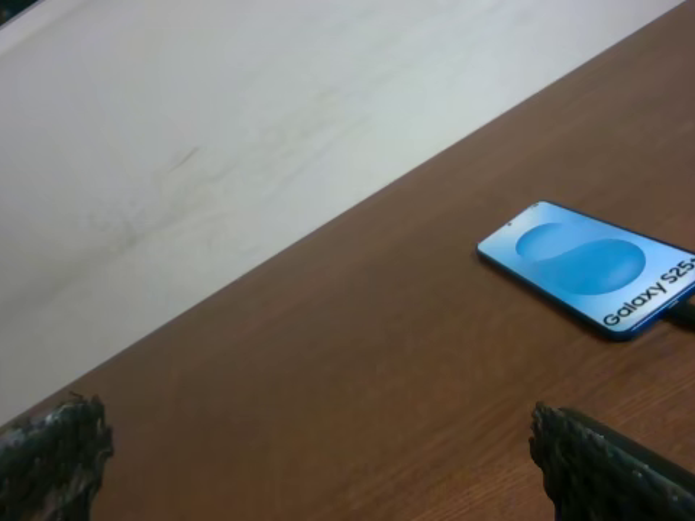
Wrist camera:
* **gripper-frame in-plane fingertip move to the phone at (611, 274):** right 0.18 metres / down 0.07 metres
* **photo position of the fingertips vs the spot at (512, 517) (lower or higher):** higher
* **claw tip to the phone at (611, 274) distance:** 0.28 metres
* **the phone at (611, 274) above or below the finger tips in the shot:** above
